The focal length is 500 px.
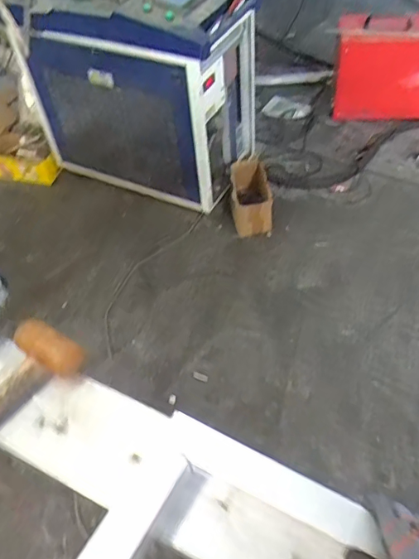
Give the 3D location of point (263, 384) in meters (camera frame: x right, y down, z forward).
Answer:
(0.159, 0.310, 1.462)

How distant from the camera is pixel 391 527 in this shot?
553 millimetres

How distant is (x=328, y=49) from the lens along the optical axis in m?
2.110

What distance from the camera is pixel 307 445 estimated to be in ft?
4.314

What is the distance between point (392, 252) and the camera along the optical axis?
1779 millimetres

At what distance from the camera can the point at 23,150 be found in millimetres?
2013

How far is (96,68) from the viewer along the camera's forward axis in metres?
1.552

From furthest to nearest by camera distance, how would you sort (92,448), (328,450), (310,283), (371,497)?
(310,283) → (328,450) → (92,448) → (371,497)

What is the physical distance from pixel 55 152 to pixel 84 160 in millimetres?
139

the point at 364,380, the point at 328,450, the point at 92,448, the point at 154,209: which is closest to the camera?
the point at 92,448

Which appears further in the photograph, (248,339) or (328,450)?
(248,339)

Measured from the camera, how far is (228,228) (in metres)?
1.817

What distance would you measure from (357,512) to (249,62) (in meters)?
1.598

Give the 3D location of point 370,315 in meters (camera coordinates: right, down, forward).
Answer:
(0.501, 0.111, 1.557)

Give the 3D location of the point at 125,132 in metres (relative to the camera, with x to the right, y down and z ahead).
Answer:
(-0.282, -0.491, 1.725)

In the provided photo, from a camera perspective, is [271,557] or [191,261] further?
[191,261]

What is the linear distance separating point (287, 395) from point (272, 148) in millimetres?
1069

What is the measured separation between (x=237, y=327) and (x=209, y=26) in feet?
3.014

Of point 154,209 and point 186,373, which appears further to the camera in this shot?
point 154,209

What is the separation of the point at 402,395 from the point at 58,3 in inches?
58.56

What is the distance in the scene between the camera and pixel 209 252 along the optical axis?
1.790 meters

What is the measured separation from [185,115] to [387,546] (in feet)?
4.397

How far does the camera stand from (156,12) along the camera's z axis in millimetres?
1402
